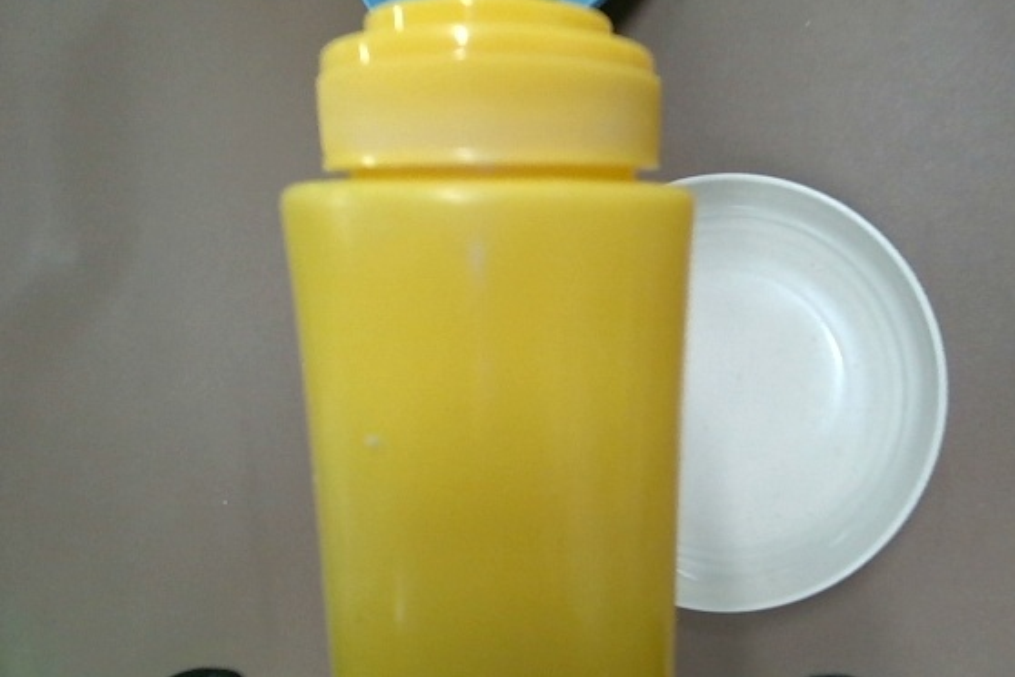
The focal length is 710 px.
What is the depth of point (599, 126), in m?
0.07
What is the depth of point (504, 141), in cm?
6.9
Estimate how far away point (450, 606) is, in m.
0.08
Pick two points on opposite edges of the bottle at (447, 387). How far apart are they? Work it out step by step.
Actual span ≈ 4.3 cm
Endpoints: (304, 387), (681, 387)
Span in the image = 681 - 304 = 377 px
